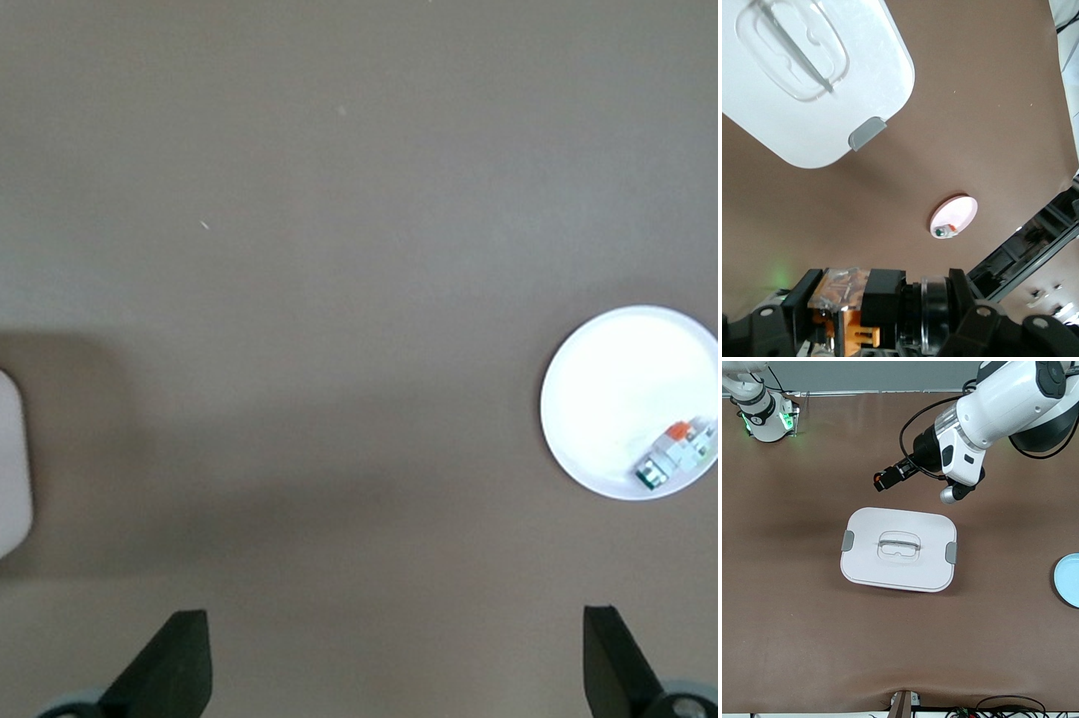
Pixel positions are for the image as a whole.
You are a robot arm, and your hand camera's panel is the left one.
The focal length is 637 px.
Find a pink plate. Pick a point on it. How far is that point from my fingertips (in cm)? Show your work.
Where the fingertips would meet: at (395, 620), depth ≈ 16.4 cm
Pink plate: at (613, 387), depth ≈ 60.8 cm
Ahead = object depth - fingertip depth = 60.8 - 16.4 = 44.4 cm
Right of the fingertips ≈ 17.9 cm
Down from the fingertips ≈ -6.2 cm
Distance = √(ahead² + right² + down²) = √(44.4² + 17.9² + (-6.2)²) = 48.3 cm
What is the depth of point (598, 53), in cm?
57.4
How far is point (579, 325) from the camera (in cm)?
60.8
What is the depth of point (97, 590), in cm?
65.3
